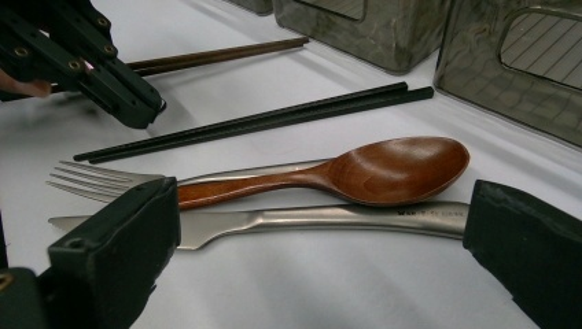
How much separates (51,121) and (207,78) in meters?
0.137

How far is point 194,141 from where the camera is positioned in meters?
0.202

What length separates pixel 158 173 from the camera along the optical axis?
0.625 feet

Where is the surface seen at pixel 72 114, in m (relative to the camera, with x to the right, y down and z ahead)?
(-0.186, -0.043, 0.252)

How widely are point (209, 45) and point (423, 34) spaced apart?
0.632ft

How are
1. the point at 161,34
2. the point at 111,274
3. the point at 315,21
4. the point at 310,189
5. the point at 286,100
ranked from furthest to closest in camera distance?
the point at 161,34 → the point at 315,21 → the point at 286,100 → the point at 310,189 → the point at 111,274

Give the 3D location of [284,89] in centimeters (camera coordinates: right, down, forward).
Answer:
(-0.4, -5.6, 22.3)

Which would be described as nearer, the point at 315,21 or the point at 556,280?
the point at 556,280

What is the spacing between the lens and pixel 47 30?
18.5 cm

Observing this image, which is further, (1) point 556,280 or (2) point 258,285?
(2) point 258,285

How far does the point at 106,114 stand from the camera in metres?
0.243

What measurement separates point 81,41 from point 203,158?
0.102 metres

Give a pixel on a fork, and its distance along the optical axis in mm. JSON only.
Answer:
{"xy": [96, 178], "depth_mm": 188}

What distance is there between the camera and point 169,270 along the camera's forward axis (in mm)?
146

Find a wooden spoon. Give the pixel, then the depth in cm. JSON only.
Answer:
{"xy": [398, 167], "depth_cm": 14.2}

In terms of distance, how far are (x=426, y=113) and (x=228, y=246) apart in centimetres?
14.1

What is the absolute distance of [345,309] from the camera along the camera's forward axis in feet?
0.404

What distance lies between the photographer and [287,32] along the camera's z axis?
0.915ft

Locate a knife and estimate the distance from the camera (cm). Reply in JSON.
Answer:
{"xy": [328, 220], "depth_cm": 14.6}

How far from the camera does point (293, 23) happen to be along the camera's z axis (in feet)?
0.879
